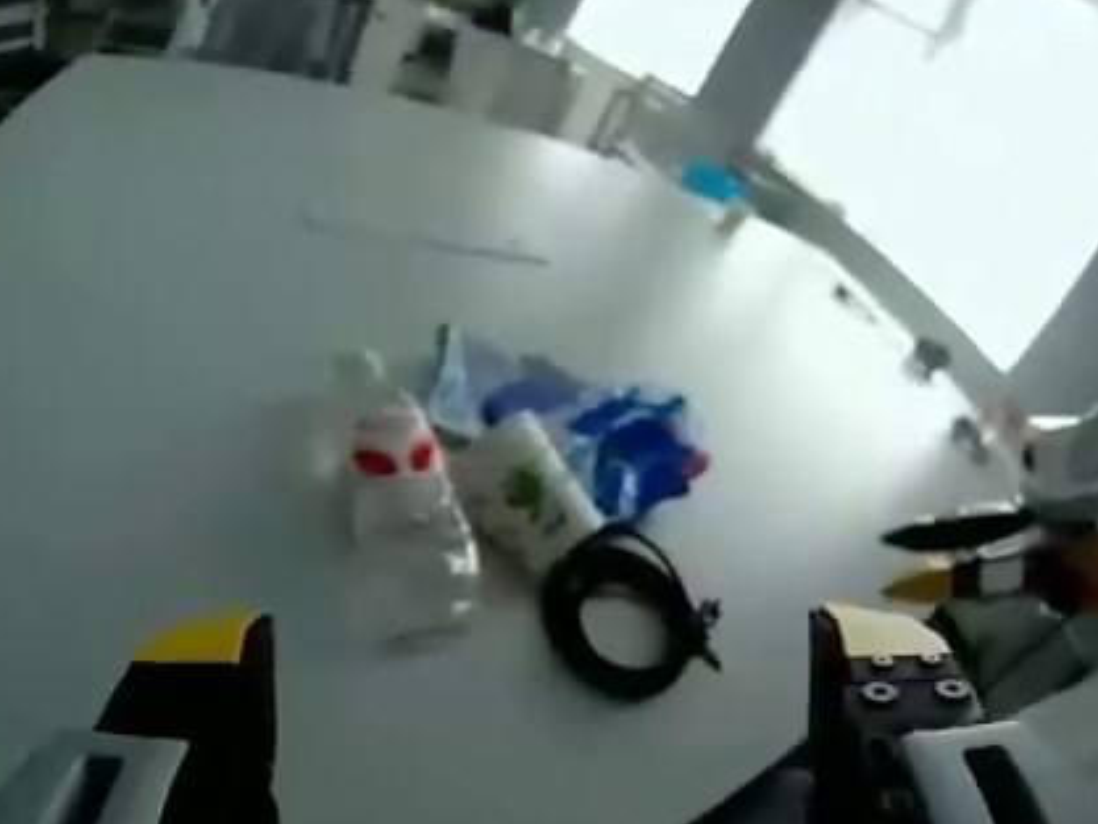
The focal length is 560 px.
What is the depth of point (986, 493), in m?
0.859
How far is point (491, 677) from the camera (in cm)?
26.8
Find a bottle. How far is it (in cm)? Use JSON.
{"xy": [414, 548], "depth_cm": 27.0}
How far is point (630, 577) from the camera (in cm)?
34.9
